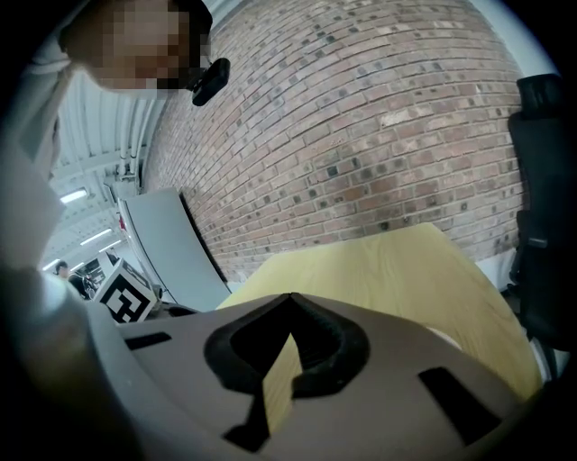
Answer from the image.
Operator: Tell me the distance from the viewpoint to the point at x=301, y=223. [inches] Round it. Spell it out.
Robot: Twenty-eight inches.
Operator: Tell me the distance from the viewpoint to the point at x=405, y=265. [inches] Round it. Spell it out.
Robot: Nine inches.
Operator: Tell me the distance from the viewpoint to the point at x=261, y=116. [inches] Round it. Spell it out.
Robot: Twenty-three inches.
Operator: Tell me the distance from the viewpoint to the point at x=347, y=218. [inches] Round it. Spell it out.
Robot: Twenty-three inches.
Operator: Tell me the distance from the viewpoint to the point at x=188, y=228. [inches] Round it. Spell it out.
Robot: Forty-five inches.
Operator: Tell me the distance from the viewpoint to the point at x=297, y=152. [inches] Round it. Spell it out.
Robot: Twenty-three inches.
Operator: Estimate the real-world distance between the point at x=261, y=116 and the point at x=370, y=151. [inches] Round it. Spell it out.
Robot: Twenty-two inches.
